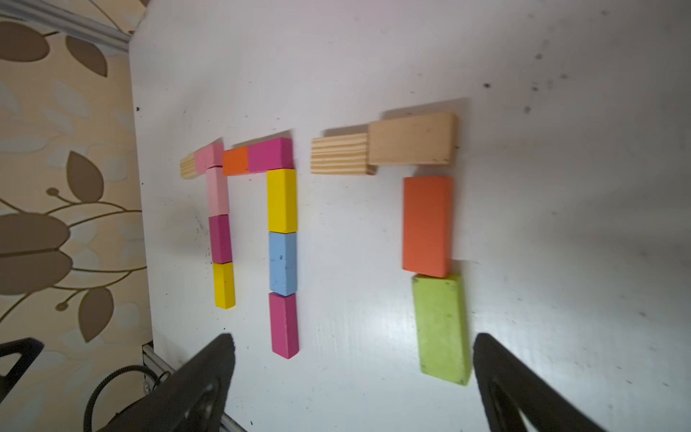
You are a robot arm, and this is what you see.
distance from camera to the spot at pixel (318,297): 9.3 inches
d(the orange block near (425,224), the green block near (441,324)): 2.4 inches
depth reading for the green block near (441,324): 6.1 inches
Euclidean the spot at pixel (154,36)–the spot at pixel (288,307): 22.0 inches
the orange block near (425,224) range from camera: 6.2 inches
